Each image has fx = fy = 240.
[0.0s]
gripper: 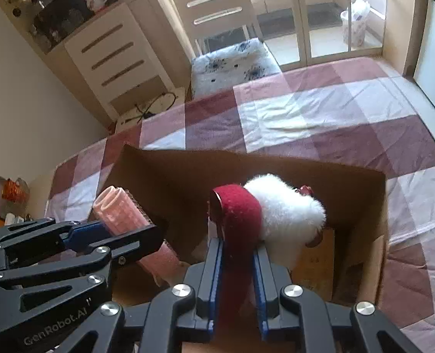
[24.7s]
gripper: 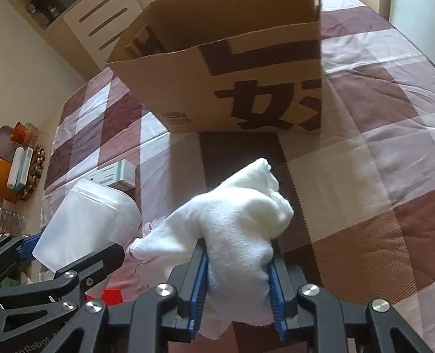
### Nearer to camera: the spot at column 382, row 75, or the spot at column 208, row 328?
The spot at column 208, row 328.

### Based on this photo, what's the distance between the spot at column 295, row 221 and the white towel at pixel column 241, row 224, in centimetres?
17.6 centimeters.

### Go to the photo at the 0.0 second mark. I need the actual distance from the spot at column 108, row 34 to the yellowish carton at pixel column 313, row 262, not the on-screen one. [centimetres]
111.5 centimeters.

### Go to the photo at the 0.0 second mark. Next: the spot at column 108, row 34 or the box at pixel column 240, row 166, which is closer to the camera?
The box at pixel column 240, row 166.

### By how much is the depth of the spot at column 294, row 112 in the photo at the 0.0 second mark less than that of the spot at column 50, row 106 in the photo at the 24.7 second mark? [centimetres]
57.0 centimeters.

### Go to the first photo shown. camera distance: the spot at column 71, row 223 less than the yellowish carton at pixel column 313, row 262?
Yep.

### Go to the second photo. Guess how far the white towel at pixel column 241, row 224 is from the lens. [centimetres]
9.5 centimeters.

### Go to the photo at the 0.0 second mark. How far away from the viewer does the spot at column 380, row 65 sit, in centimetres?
127.8 centimeters.

